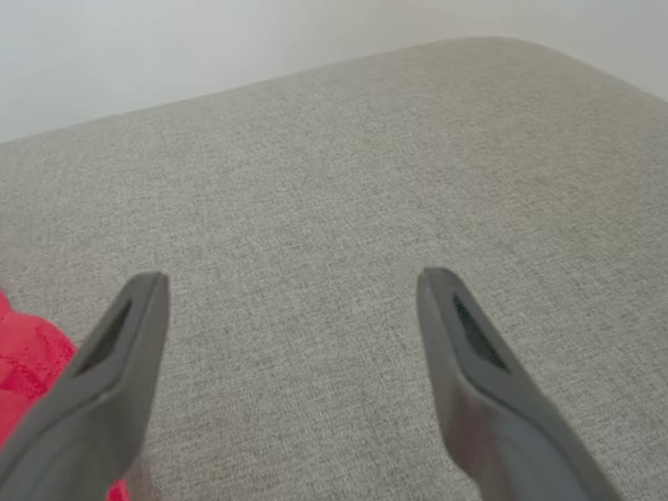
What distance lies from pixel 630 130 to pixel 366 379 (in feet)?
0.691

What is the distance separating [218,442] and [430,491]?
0.213 feet

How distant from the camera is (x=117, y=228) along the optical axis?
28.4cm

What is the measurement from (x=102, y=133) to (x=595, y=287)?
12.06 inches

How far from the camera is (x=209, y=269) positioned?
9.91 inches

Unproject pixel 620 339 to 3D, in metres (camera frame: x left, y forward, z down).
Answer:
(-0.093, 0.203, 0.029)

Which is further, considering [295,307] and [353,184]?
[353,184]

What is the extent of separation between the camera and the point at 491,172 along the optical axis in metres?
0.296

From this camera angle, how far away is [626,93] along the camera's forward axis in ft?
1.193

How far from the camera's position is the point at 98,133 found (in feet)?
1.291

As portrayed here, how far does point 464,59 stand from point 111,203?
267mm

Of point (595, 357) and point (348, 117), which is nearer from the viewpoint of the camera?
point (595, 357)

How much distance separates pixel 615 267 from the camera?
23.2 cm

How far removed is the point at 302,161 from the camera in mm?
320

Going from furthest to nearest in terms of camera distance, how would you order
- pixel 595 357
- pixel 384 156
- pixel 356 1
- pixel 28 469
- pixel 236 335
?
pixel 356 1 → pixel 384 156 → pixel 236 335 → pixel 595 357 → pixel 28 469

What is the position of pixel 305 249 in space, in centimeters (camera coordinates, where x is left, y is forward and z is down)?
(1.2, 25.7, -0.1)

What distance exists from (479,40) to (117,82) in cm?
31.6

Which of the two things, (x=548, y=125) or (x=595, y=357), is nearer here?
(x=595, y=357)

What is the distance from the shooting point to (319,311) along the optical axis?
227mm

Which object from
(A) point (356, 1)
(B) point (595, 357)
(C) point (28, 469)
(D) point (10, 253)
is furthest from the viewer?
(A) point (356, 1)

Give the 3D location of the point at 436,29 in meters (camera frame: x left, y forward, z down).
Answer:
(-0.100, 0.619, -0.216)

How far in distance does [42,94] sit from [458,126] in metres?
0.393

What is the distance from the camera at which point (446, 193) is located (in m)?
0.283
